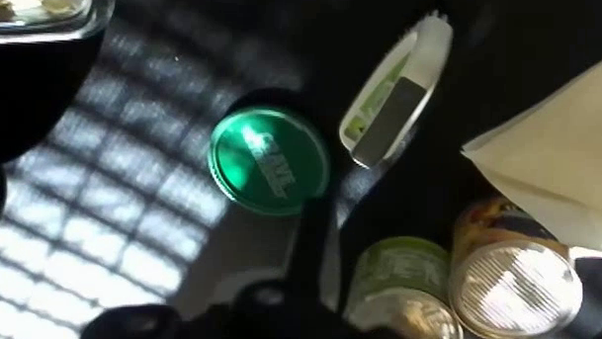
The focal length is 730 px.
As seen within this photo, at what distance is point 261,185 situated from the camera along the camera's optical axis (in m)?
0.534

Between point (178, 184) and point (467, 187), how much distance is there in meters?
0.213

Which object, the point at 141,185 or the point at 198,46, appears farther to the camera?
the point at 141,185

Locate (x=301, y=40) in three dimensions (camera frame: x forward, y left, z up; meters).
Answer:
(0.476, -0.001, 0.085)

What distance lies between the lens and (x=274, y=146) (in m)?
0.515

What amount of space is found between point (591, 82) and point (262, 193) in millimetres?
243

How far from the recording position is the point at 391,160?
1.660ft

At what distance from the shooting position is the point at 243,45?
1.597ft

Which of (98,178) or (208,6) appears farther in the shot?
(98,178)

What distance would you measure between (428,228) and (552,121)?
0.124 metres

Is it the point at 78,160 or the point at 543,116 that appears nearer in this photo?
the point at 543,116

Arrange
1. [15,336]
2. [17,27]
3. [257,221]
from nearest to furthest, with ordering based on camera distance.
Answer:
[17,27] → [257,221] → [15,336]

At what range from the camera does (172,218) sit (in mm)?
575

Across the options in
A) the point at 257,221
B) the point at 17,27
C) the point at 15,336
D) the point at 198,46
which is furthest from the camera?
the point at 15,336

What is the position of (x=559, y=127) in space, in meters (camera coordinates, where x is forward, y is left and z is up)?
(0.460, -0.170, 0.028)

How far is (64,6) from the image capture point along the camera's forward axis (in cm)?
44.4

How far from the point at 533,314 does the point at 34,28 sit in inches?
14.18

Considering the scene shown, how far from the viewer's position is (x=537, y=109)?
459 mm

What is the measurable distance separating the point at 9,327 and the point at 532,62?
49.7cm

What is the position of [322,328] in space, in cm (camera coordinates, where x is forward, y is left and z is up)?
(10.6, -0.3, -2.3)

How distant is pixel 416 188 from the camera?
0.513 metres

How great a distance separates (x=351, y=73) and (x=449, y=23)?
7.4 cm

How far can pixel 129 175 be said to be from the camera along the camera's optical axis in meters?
0.562
